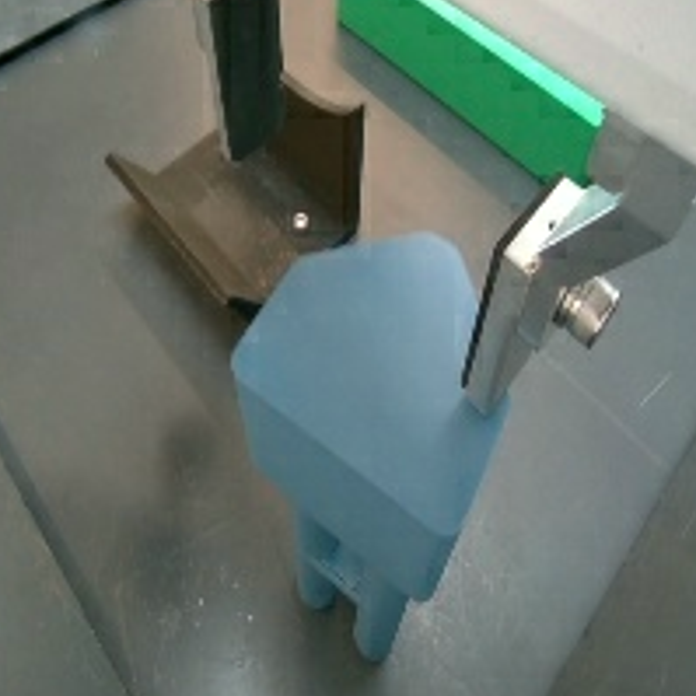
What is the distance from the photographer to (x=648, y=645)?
226 millimetres

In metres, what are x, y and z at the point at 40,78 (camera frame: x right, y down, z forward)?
(-0.242, -0.159, 0.417)

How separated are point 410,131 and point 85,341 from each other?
0.248 metres

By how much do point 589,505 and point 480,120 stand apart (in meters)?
0.220

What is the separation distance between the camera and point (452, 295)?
5.70 inches

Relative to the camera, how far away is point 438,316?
141mm

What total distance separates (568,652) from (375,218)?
0.219 meters

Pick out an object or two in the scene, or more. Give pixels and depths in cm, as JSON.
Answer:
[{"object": "board", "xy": [466, 61], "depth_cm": 38.3}]

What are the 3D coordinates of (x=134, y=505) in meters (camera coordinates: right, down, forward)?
(-0.108, 0.060, 0.273)

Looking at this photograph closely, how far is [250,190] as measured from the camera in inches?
14.20

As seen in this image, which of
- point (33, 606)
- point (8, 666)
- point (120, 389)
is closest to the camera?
point (8, 666)

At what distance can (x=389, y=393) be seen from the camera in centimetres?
13.1

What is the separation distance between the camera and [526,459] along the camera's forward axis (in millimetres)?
292

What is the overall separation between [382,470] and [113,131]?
13.92 inches

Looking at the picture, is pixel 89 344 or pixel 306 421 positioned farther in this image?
pixel 89 344

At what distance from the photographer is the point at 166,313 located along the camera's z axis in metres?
0.325

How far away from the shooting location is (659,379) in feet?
1.039

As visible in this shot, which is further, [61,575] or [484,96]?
[484,96]
